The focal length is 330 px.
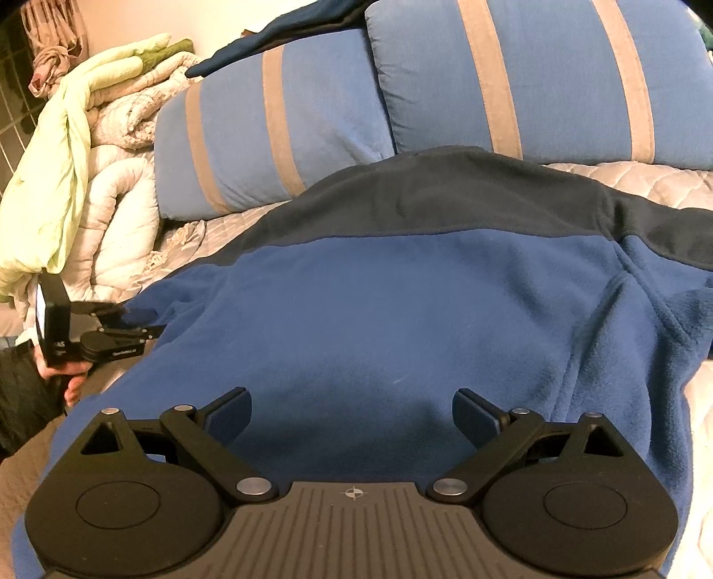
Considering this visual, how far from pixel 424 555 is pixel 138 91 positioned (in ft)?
3.580

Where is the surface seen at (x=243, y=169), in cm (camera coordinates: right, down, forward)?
(-22.6, -28.1, 60.1)

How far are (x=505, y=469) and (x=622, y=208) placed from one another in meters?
0.335

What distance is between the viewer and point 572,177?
291 millimetres

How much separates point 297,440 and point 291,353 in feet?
0.265

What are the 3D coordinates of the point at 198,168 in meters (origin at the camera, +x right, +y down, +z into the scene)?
(-0.343, -0.310, 0.624)

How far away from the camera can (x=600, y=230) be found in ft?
0.831

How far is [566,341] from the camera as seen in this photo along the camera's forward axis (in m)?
0.176

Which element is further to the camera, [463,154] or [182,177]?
[182,177]

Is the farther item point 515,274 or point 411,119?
point 411,119

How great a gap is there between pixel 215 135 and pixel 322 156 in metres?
0.253

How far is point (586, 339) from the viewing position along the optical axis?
0.165 meters

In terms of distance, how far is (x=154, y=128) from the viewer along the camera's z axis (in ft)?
2.108

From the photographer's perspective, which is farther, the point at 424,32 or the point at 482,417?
the point at 424,32

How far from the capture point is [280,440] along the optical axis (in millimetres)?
203

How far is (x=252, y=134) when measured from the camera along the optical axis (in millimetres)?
555

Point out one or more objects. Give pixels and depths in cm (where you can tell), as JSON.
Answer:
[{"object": "pillows", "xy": [285, 129], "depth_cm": 53.2}, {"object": "quilt", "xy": [646, 183]}]

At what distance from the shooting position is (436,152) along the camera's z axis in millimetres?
379
